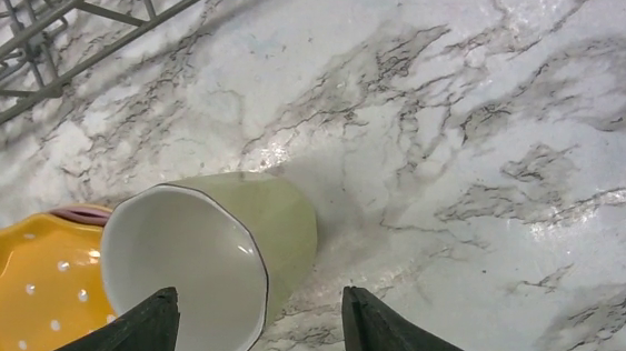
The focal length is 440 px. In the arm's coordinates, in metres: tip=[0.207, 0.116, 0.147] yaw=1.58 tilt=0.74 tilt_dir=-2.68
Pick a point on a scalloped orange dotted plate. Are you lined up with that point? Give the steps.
Scalloped orange dotted plate: pixel (29, 289)
Spot straight below the gripper: (351, 228)
Gap right in the image ≈ -0.222 m
Gap up in the image ≈ -0.048 m
Image right, in the arm's axes = (cos(yaw), sin(yaw)) = (cos(1.58), sin(1.58)) = (-0.009, 1.000)
Image up, in the arm's axes = (-sin(yaw), cos(yaw)) = (-1.000, -0.009)
Move = gap right * image right + gap up * image up = -0.222 * (-0.009, 1.000) + (-0.048) * (-1.000, -0.009) = (0.050, -0.222) m
Goal = tip + move = (0.207, 0.116) + (0.050, -0.222) = (0.257, -0.106) m
Length of the move = sqrt(0.050^2 + (-0.222)^2) = 0.228 m
Lined up (within 0.02 m)? 0.228 >= 0.02, so no
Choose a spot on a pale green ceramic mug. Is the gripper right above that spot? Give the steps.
Pale green ceramic mug: pixel (212, 252)
Spot straight below the gripper: (351, 228)
Gap right in the image ≈ -0.062 m
Gap up in the image ≈ -0.005 m
Image right, in the arm's axes = (cos(yaw), sin(yaw)) = (cos(1.58), sin(1.58)) = (-0.009, 1.000)
Image up, in the arm's axes = (-sin(yaw), cos(yaw)) = (-1.000, -0.009)
Move = gap right * image right + gap up * image up = -0.062 * (-0.009, 1.000) + (-0.005) * (-1.000, -0.009) = (0.006, -0.062) m
Goal = tip + move = (0.207, 0.116) + (0.006, -0.062) = (0.213, 0.054) m
Length of the move = sqrt(0.006^2 + (-0.062)^2) = 0.062 m
Lined up (within 0.02 m)? 0.062 >= 0.02, so no
